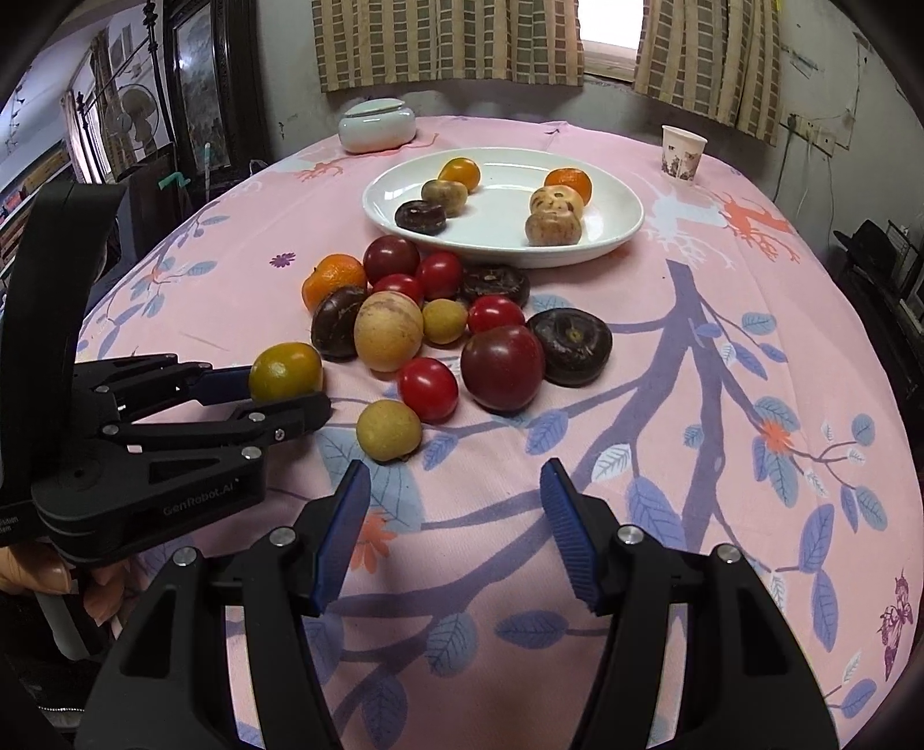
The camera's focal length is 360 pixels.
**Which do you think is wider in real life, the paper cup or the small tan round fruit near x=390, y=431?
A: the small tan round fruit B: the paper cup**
B

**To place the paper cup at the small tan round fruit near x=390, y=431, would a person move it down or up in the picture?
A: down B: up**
A

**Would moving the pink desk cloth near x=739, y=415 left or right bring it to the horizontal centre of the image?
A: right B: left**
B

